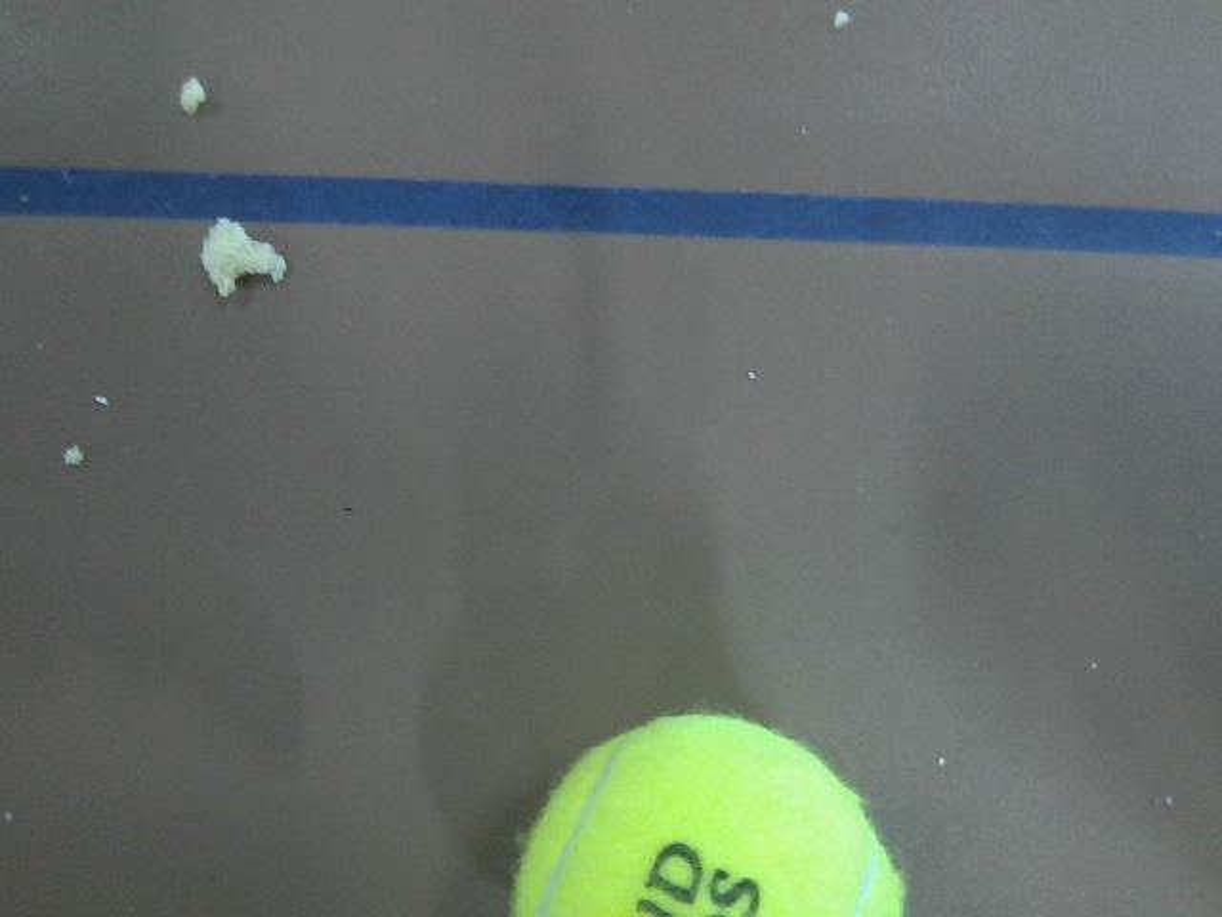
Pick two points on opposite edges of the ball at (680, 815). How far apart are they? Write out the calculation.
Real span ≈ 5.4 cm
Edge pixels: (541, 815), (863, 815)
Span in the image = 863 - 541 = 322 px
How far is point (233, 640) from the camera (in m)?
0.18
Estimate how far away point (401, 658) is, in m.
0.19
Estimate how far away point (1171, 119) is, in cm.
19.2
